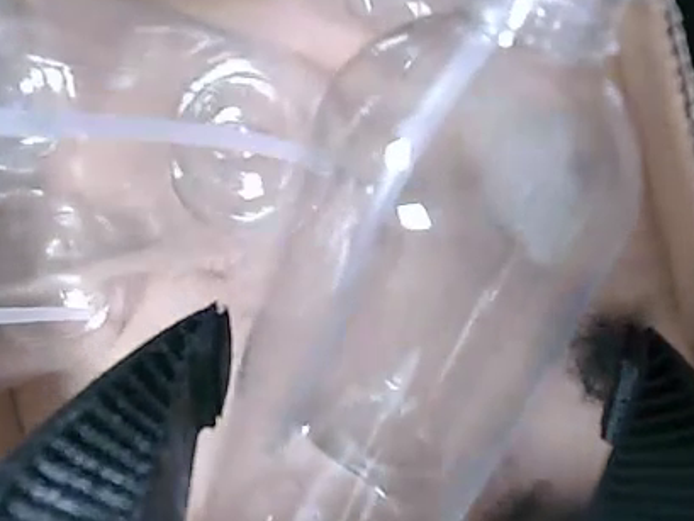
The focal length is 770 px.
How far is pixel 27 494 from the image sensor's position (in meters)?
0.089

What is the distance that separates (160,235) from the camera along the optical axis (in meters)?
0.163

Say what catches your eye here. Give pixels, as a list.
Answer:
- clear bottle [479,219]

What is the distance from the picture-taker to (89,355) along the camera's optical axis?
0.578ft

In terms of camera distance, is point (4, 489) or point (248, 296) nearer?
point (4, 489)

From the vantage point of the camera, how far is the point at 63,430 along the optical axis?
0.099 m

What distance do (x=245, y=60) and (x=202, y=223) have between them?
0.114 ft

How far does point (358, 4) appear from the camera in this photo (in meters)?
0.143

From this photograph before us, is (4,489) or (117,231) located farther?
(117,231)

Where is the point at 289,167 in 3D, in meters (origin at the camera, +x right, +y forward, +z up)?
(-0.011, 0.152, 0.019)

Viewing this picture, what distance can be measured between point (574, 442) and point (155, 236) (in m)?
0.093

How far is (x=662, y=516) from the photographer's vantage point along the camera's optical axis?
87 millimetres

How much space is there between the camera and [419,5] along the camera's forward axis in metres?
0.138

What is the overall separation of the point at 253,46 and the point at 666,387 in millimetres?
96

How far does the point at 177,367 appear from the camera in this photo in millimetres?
112

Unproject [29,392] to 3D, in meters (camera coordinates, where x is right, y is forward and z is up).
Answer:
(-0.076, 0.183, -0.032)

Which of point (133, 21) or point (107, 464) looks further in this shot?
point (133, 21)

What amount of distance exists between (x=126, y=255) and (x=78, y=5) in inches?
2.14
